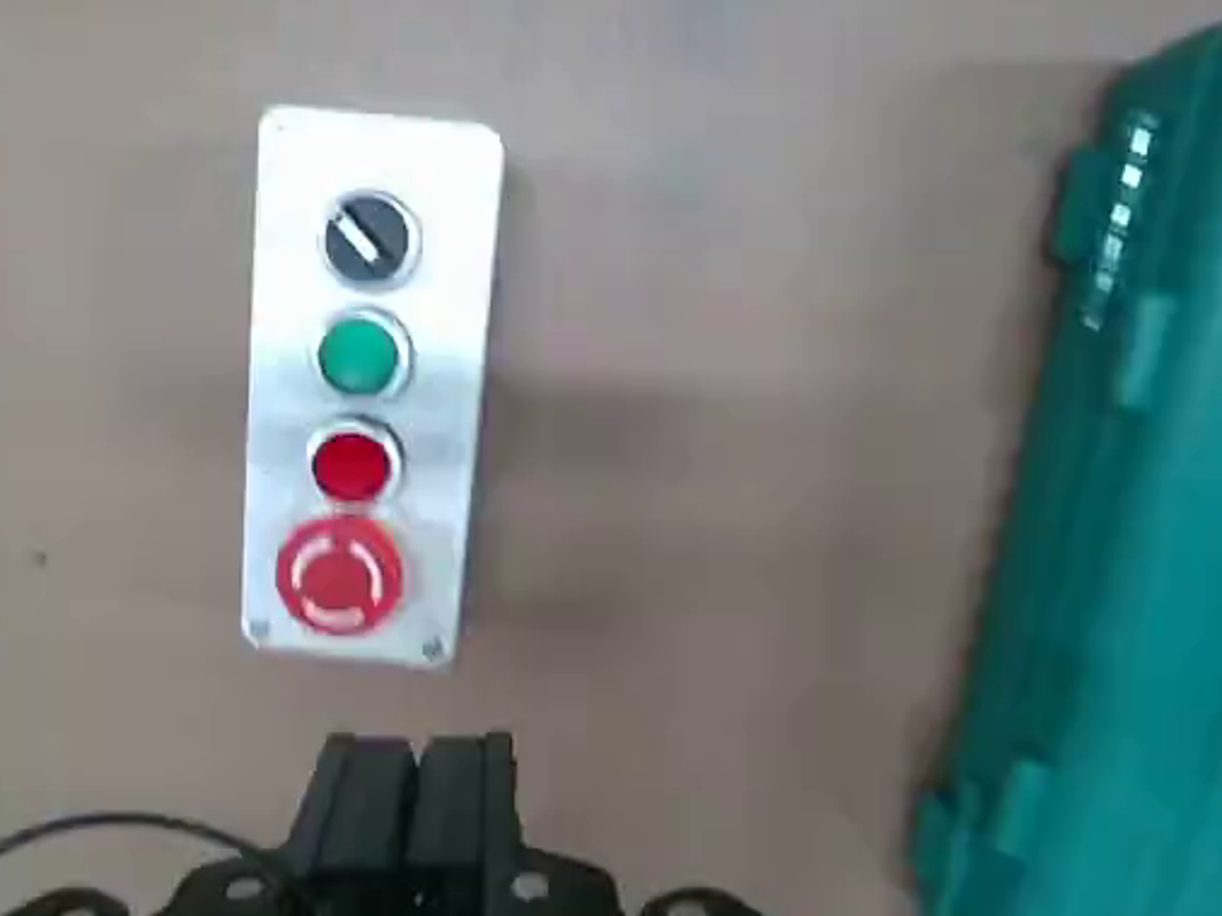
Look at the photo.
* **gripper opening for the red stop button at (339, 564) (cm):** 3.8
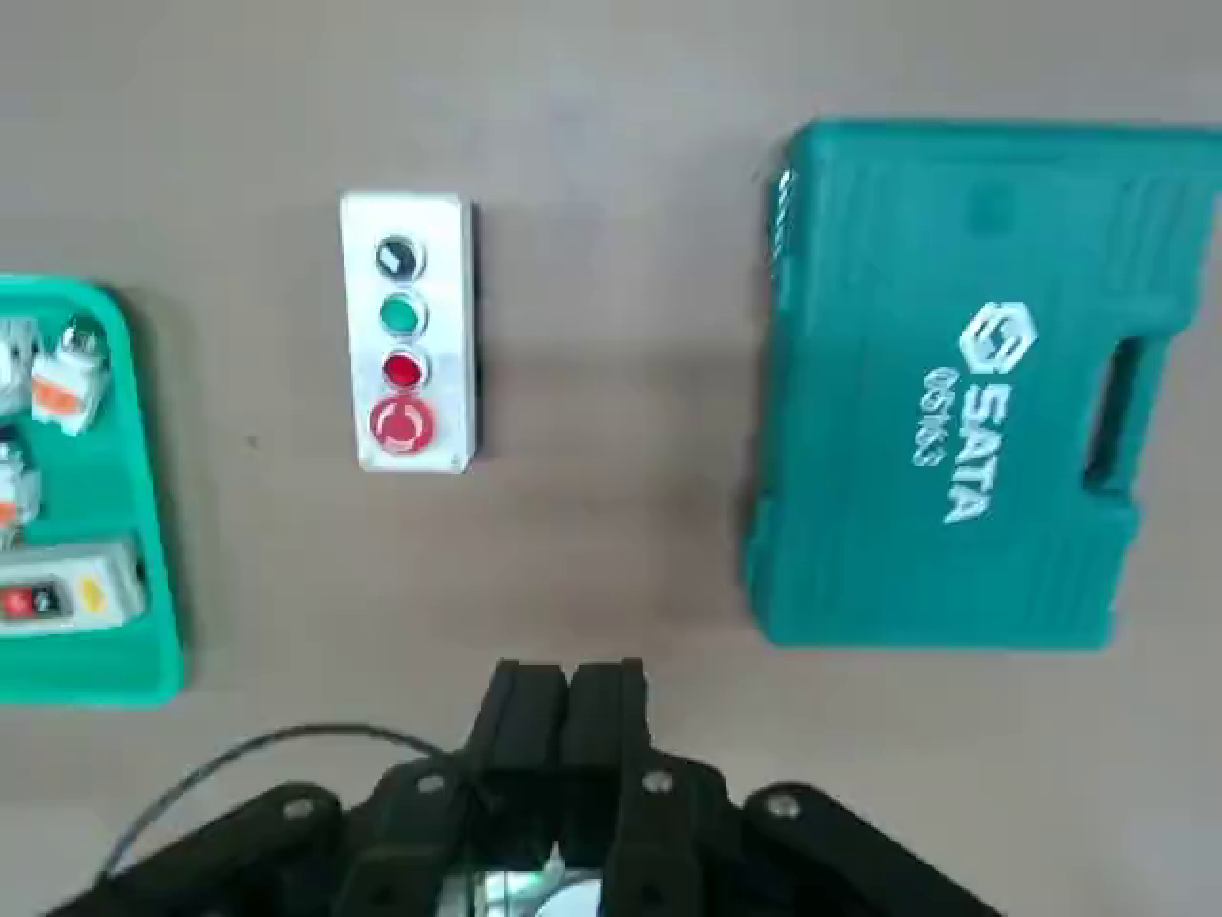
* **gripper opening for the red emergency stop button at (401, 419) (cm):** 3.9
